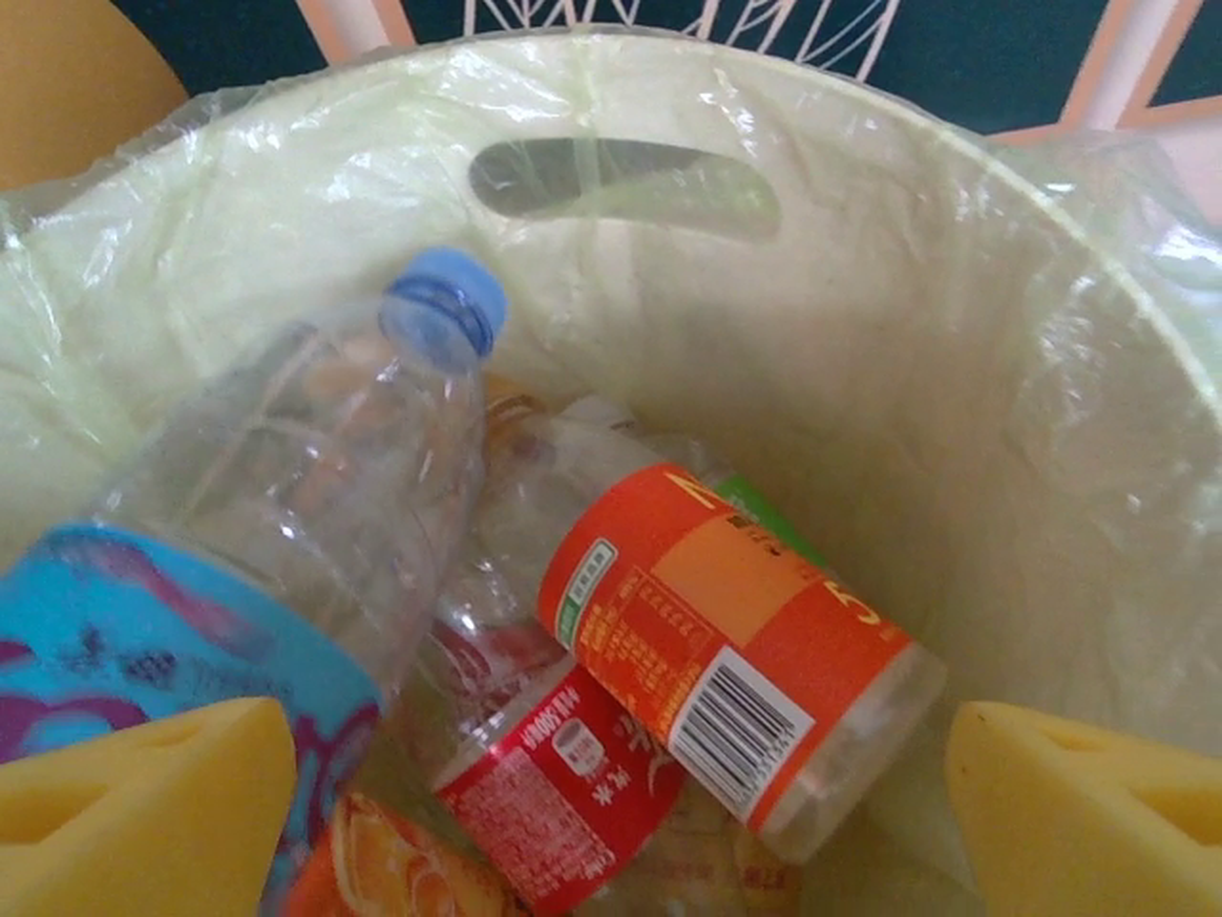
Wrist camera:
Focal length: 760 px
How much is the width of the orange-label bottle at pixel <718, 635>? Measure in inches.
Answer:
2 in
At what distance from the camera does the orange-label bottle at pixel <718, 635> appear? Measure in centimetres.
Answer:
17 cm
